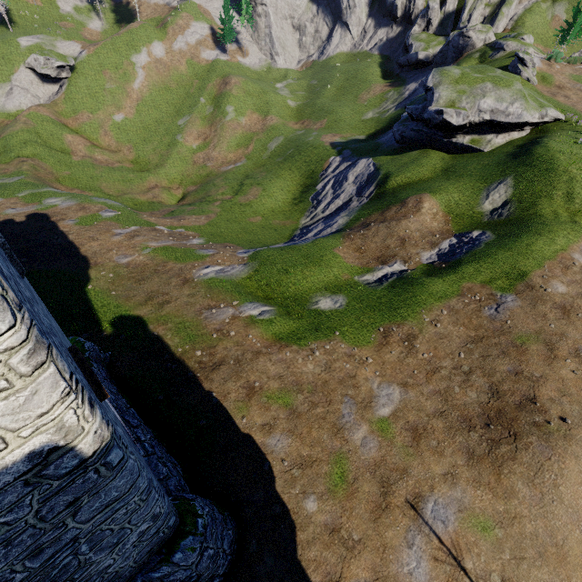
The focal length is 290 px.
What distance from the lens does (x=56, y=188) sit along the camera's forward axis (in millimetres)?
38969

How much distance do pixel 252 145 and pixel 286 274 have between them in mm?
39059

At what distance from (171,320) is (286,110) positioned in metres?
55.9

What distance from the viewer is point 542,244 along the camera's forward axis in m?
20.6

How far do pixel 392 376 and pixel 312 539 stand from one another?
8535 millimetres

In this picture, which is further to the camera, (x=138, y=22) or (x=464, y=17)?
(x=138, y=22)

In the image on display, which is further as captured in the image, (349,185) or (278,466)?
(349,185)

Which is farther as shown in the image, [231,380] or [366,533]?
[231,380]

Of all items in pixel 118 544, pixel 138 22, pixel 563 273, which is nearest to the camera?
pixel 118 544

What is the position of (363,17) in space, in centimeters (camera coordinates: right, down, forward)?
(1592, -6016, 6406)

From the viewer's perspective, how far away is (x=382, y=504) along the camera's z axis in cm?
1193

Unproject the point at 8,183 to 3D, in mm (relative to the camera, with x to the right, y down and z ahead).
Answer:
(-34598, -13204, 35656)

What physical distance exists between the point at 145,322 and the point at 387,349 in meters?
15.6

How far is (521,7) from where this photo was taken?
4812 cm

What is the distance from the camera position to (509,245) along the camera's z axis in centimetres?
2106

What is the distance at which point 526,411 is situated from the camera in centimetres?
1373

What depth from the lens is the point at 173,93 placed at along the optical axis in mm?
58438

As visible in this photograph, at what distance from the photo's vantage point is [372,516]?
11.6m

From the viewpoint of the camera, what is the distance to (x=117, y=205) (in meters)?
34.1

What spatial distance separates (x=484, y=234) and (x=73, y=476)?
2809cm

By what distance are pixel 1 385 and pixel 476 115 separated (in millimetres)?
39162

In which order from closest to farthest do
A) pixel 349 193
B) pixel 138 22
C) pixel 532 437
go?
1. pixel 532 437
2. pixel 349 193
3. pixel 138 22

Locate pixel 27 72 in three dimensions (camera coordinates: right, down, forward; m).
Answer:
(-46.03, -38.24, 50.88)
